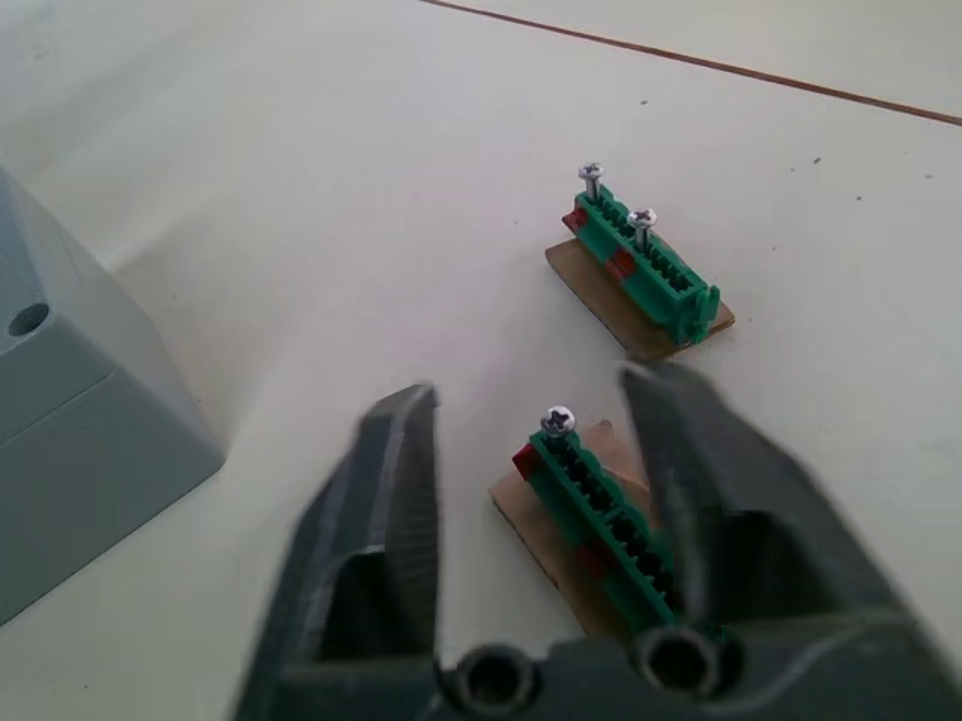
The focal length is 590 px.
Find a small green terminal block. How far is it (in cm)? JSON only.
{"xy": [656, 278], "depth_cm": 12.9}
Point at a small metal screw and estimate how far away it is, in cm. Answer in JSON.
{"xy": [592, 171], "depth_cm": 14.9}
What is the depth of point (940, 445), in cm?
11.7
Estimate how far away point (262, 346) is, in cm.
15.6
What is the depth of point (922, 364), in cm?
12.8
